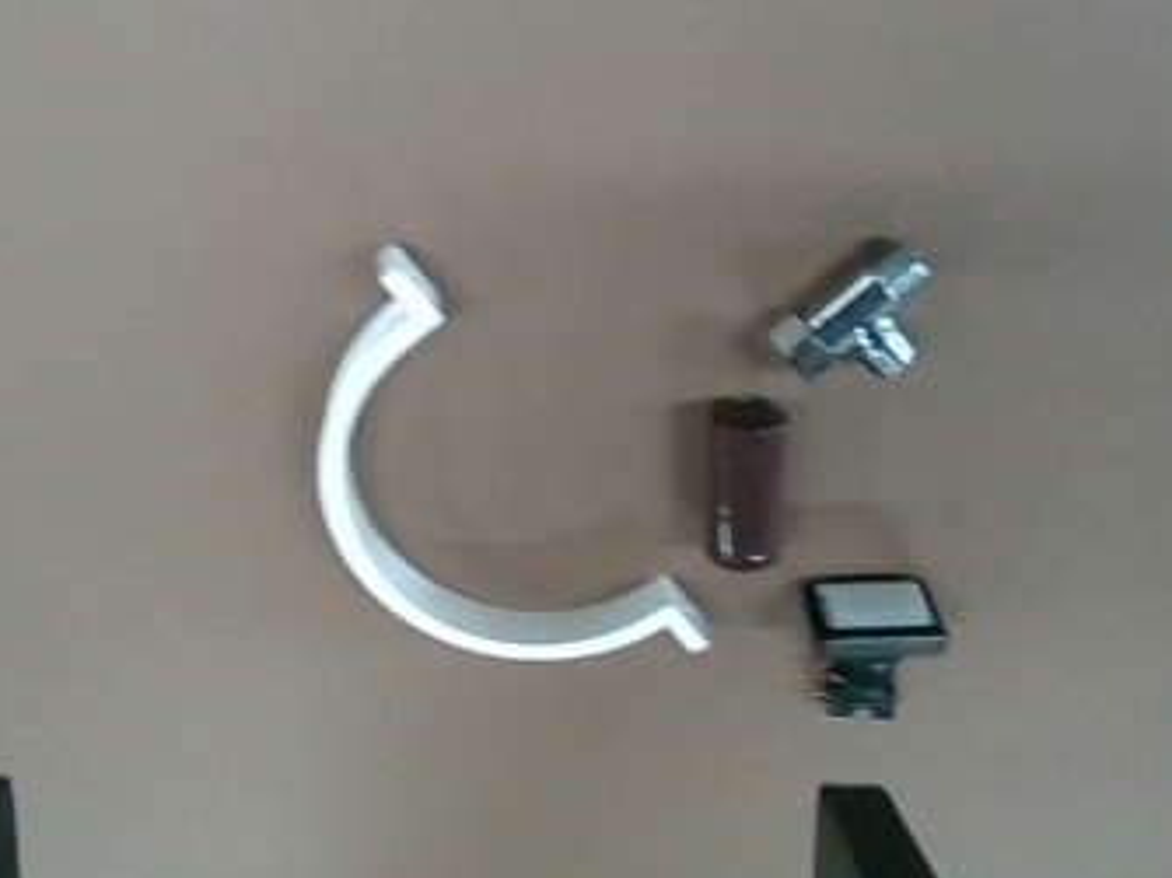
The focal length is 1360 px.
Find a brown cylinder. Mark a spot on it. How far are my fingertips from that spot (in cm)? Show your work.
Where the fingertips would meet: pixel (415, 860), depth ≈ 16.4 cm
Brown cylinder: pixel (743, 421), depth ≈ 50.1 cm
Ahead = object depth - fingertip depth = 50.1 - 16.4 = 33.7 cm
Right of the fingertips ≈ 10.0 cm
Down from the fingertips ≈ -3.5 cm
Total distance = √(ahead² + right² + down²) = √(33.7² + 10.0² + (-3.5)²) = 35.3 cm
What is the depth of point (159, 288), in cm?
50.0
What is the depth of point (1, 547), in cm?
54.2
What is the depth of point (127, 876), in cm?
60.9
